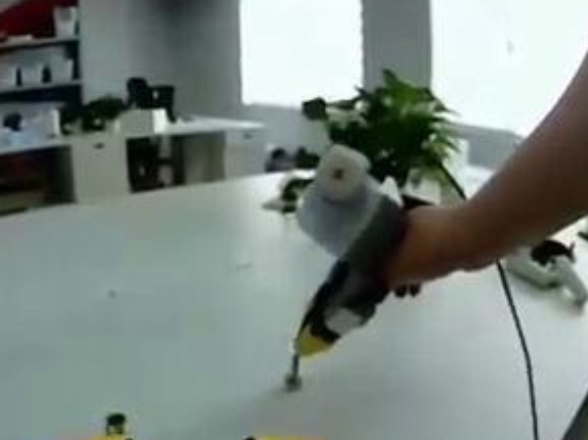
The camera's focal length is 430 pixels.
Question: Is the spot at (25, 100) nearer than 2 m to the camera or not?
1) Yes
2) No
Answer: 2)

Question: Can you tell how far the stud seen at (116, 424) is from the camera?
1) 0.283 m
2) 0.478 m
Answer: 1)

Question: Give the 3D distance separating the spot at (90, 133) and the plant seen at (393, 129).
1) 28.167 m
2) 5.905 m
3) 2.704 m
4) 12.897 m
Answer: 3)

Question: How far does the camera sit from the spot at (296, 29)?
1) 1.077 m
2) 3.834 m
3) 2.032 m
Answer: 2)

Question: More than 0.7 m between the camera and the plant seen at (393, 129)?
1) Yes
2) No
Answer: 1)

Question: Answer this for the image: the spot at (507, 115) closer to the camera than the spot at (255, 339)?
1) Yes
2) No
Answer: 2)

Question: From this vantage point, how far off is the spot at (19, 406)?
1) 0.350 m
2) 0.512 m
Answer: 1)

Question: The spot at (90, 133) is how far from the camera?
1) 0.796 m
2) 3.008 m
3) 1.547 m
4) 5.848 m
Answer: 2)

